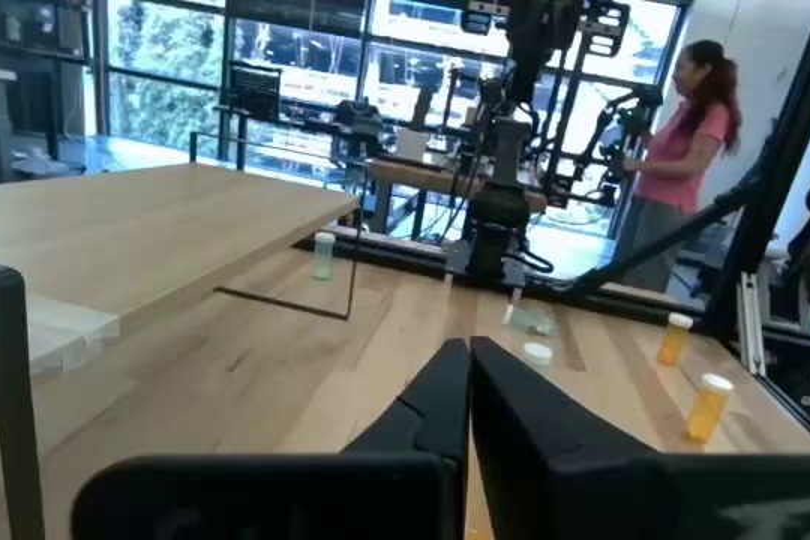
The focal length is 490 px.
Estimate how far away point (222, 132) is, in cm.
414.2
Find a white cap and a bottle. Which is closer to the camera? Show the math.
White cap: pixel (681, 321), depth ~ 60.9 cm
Bottle: pixel (714, 384), depth ~ 44.2 cm
Depths: 44.2 < 60.9
Closer: bottle
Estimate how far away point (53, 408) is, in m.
0.344
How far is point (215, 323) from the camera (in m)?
0.508
